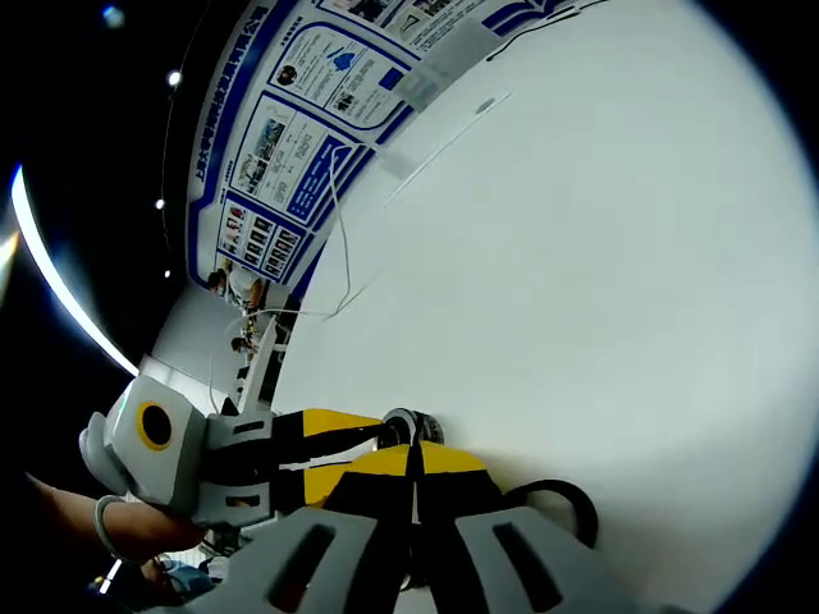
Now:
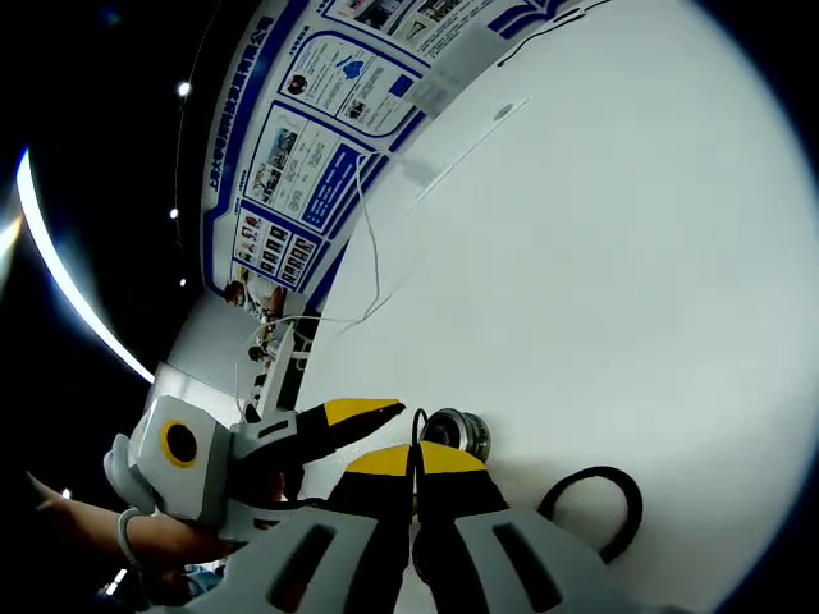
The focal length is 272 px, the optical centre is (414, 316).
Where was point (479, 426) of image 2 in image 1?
[431, 427]
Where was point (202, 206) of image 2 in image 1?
[188, 196]
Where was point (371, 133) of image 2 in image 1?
[359, 125]
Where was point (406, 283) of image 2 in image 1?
[376, 278]
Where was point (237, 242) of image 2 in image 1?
[222, 233]
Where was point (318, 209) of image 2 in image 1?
[302, 200]
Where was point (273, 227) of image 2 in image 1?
[257, 218]
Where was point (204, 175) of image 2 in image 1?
[190, 165]
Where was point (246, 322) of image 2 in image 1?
[229, 313]
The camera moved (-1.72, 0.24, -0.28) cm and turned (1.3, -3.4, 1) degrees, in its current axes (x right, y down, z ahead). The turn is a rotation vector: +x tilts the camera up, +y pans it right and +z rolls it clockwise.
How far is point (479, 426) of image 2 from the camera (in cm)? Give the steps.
Match in image 1: (431, 427)
Lens distortion: too large to triangulate
Depth by eye: about 13.6 cm
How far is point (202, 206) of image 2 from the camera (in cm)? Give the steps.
Match in image 1: (188, 196)
Lens distortion: too large to triangulate
Depth by eye: about 231.5 cm
